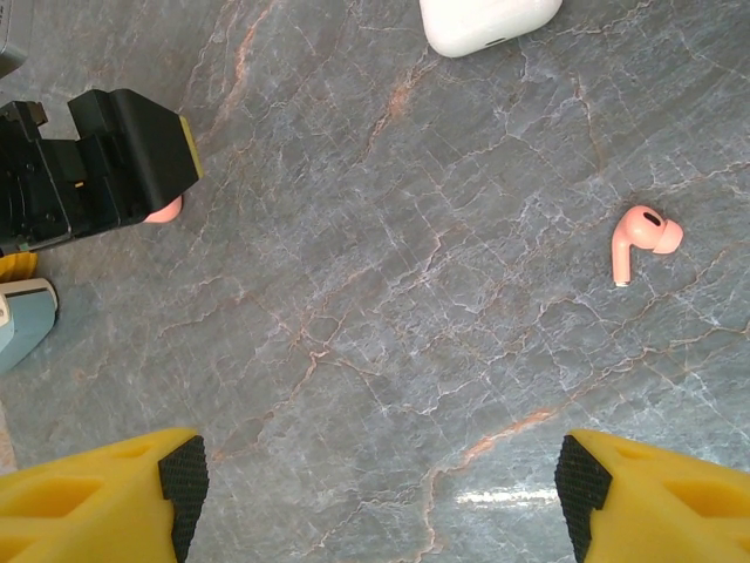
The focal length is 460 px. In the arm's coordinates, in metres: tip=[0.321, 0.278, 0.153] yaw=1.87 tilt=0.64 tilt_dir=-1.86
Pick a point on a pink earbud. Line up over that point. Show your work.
Pink earbud: pixel (643, 238)
Where the gripper would land: (536, 326)
Gap right in the picture ≈ 0.041 m
Gap up in the picture ≈ 0.041 m
Picture right, in the arm's axes = (cos(yaw), sin(yaw)) = (cos(1.87), sin(1.87)) = (-0.295, 0.956)
Picture up, in the arm's axes = (-sin(yaw), cos(yaw)) = (-0.956, -0.295)
Move = gap right × picture right + gap up × picture up = 0.041 × (-0.295, 0.956) + 0.041 × (-0.956, -0.295) = (-0.051, 0.027) m
New position = tip + move = (0.321, 0.278) + (-0.051, 0.027) = (0.270, 0.305) m
Distance to move = √((-0.051)² + 0.027²) = 0.058 m
Lined up already (within 0.02 m)? 0.058 ≥ 0.02, so no
